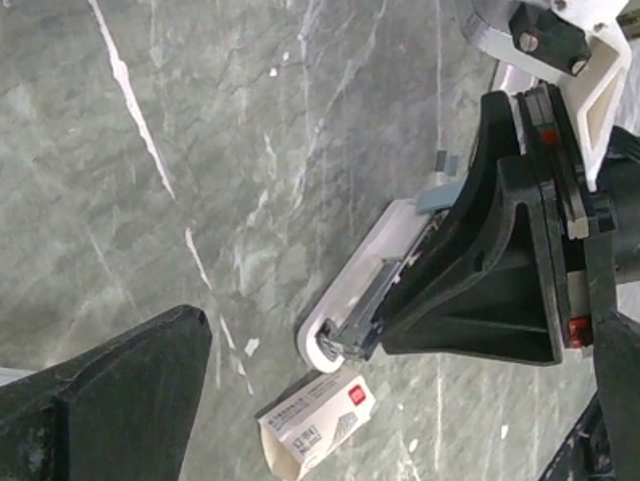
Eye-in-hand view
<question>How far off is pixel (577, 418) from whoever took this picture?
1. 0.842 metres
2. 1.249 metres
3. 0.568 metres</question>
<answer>3</answer>
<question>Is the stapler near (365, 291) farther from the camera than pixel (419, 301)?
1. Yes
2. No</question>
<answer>1</answer>
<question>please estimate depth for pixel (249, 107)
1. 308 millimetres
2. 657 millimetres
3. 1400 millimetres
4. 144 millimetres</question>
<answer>1</answer>
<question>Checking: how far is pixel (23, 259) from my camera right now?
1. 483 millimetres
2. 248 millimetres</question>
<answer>2</answer>
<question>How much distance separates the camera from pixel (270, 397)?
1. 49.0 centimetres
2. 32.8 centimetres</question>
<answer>2</answer>
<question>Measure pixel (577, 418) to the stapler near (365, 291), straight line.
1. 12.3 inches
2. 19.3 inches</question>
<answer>1</answer>
